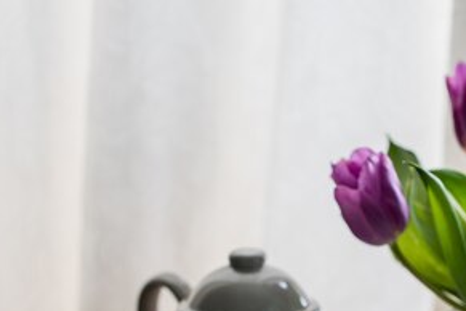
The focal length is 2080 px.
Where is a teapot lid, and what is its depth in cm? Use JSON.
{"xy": [247, 298], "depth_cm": 134.8}
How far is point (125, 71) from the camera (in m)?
1.740
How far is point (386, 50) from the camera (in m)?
1.694
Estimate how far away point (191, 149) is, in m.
1.758
